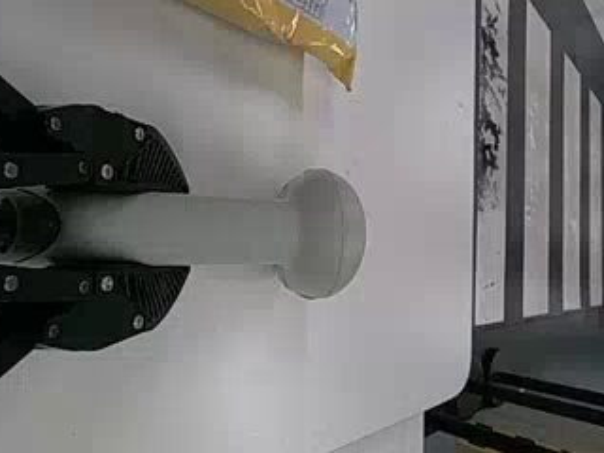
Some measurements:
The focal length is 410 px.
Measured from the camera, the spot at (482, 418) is 2.056 m away.
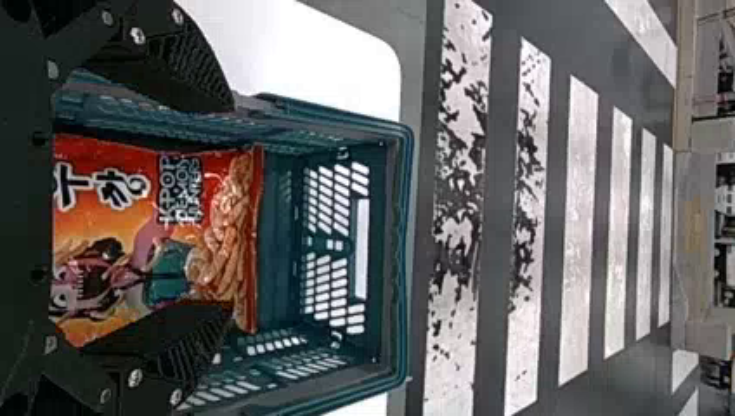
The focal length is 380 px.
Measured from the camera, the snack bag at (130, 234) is 0.258 m away.
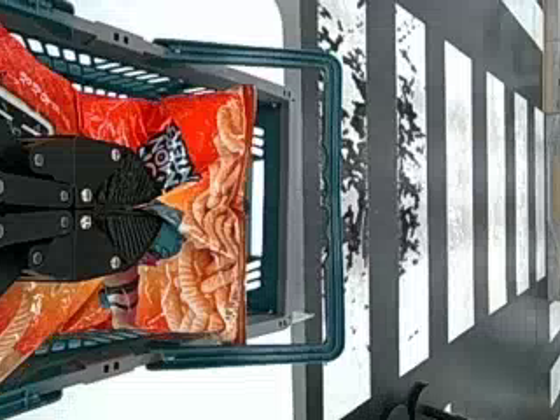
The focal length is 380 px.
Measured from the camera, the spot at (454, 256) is 2.878 m away.
